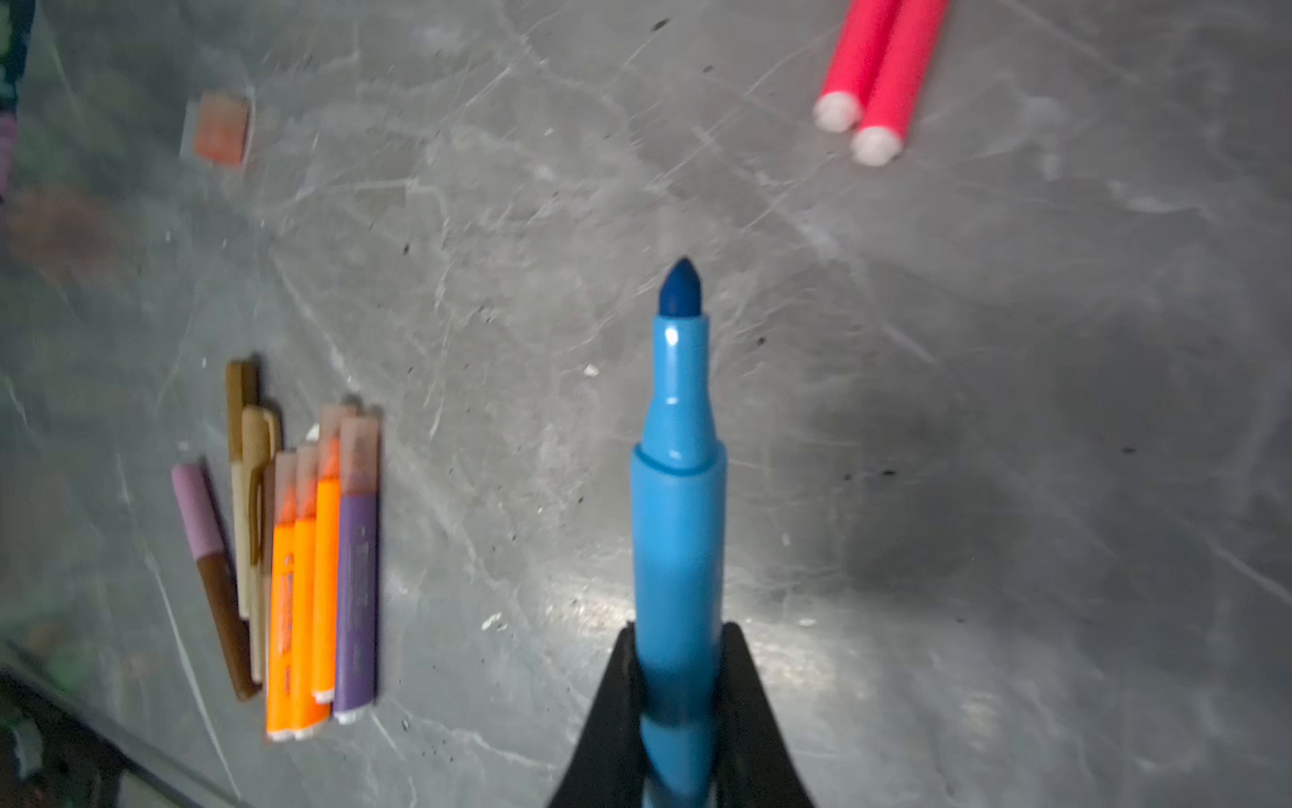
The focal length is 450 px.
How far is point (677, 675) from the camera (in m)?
0.067
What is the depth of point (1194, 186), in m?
0.130
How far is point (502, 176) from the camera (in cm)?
21.8
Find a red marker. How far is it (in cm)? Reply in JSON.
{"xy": [881, 136], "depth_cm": 14.7}
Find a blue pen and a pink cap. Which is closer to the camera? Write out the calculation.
Blue pen: at (679, 456), depth ≈ 6.1 cm
Pink cap: at (186, 475), depth ≈ 27.2 cm
Depths: 6.1 < 27.2
Closer to the camera: blue pen
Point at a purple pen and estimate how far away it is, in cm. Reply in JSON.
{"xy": [361, 430], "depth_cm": 22.6}
